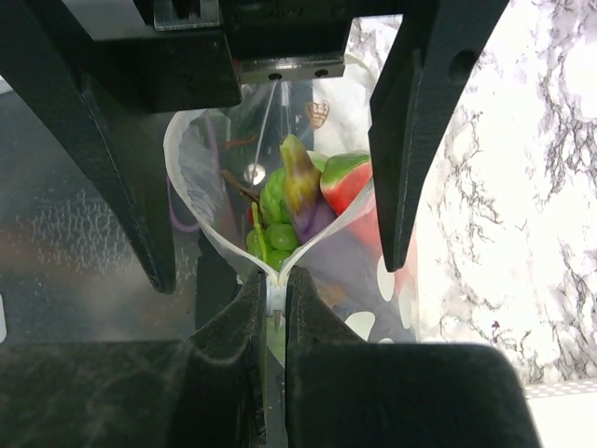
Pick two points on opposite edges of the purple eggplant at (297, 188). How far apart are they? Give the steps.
True size ~ 2.2 cm
Endpoints: (284, 194), (319, 181)
Size in the image = sqrt((319 - 284)**2 + (194 - 181)**2) = 37 px
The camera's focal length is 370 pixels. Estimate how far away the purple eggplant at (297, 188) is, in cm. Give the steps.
Distance = focal length * true size / size in the image = 370 * 2.2 / 37 = 22.0 cm
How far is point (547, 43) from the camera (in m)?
0.478
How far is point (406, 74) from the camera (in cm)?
11.0
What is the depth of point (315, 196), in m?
0.214
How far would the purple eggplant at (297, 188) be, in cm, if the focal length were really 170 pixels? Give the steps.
Distance = focal length * true size / size in the image = 170 * 2.2 / 37 = 10.1 cm
